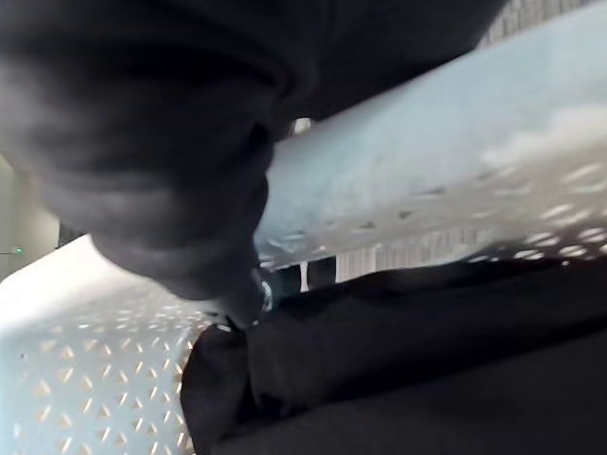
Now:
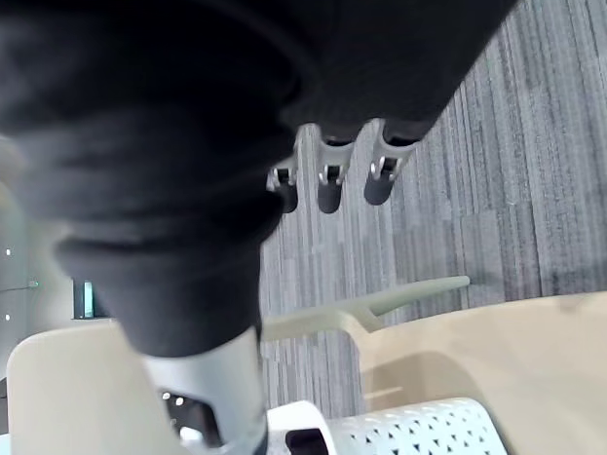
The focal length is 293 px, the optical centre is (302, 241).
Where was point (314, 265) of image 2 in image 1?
hidden
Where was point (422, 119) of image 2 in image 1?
on the gripper
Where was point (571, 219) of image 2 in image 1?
hidden
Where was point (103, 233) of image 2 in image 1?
moved
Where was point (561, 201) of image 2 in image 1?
hidden
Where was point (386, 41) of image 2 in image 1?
on the gripper
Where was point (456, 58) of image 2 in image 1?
on the gripper
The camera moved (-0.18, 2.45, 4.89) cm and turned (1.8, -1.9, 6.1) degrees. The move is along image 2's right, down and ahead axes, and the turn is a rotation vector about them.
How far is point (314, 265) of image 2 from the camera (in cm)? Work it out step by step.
Same point in image 1: hidden, so can't triangulate
Depth by eye ≈ 109.1 cm
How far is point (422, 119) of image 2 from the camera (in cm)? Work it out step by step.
Same point in image 1: it moves with the camera, so can't triangulate
Depth by eye ≈ 7.9 cm
